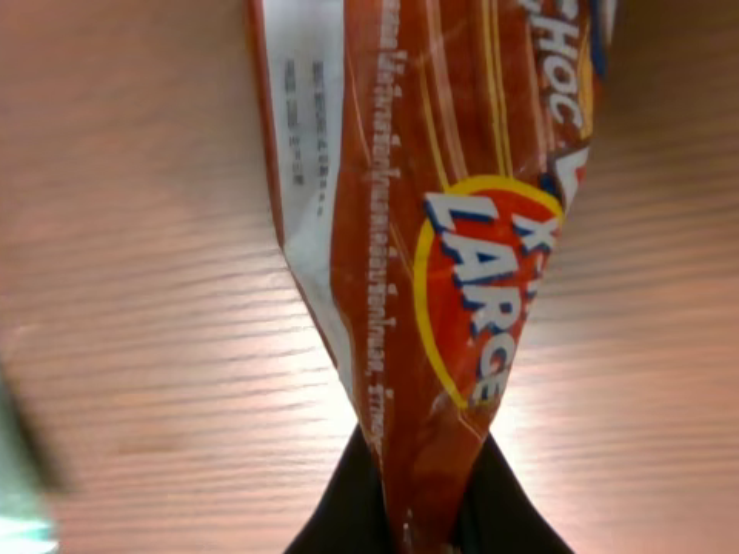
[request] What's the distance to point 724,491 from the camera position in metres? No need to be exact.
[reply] 0.12 metres
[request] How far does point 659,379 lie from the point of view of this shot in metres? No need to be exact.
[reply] 0.11 metres
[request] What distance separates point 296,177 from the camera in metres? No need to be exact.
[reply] 0.10 metres
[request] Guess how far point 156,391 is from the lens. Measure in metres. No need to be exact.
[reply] 0.13 metres
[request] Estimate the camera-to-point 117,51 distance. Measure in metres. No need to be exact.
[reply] 0.10 metres
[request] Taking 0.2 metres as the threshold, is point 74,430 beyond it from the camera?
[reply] no
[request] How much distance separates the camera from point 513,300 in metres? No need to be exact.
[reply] 0.07 metres
